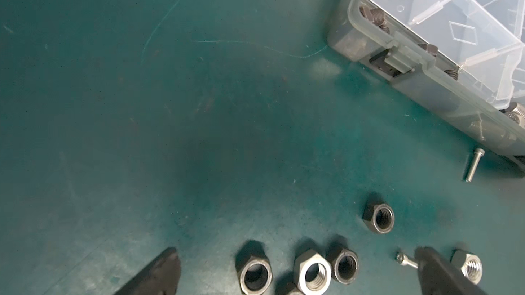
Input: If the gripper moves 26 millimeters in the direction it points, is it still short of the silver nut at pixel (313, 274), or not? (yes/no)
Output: Yes.
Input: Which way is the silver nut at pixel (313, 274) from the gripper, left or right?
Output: Right.
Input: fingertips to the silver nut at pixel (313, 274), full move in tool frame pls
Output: 13 millimeters to the right / 72 millimeters down / 47 millimeters forward.
